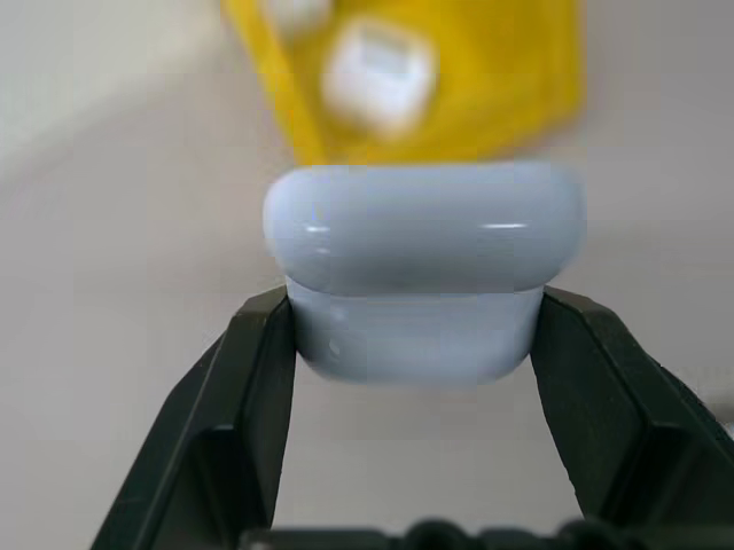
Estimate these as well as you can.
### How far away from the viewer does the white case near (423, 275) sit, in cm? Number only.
7.4

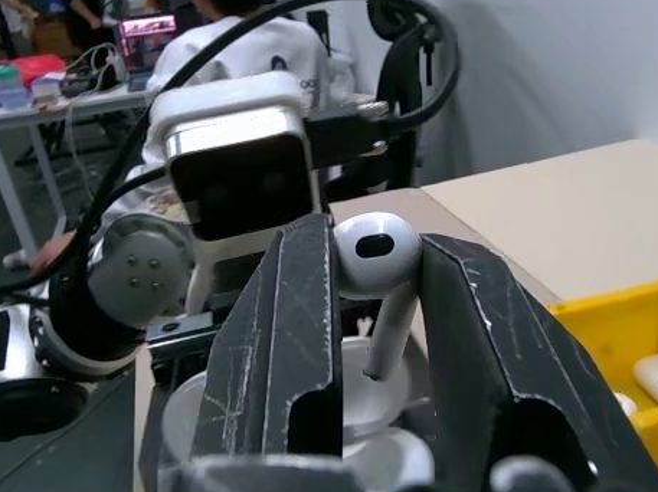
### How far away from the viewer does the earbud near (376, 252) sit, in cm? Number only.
9.6

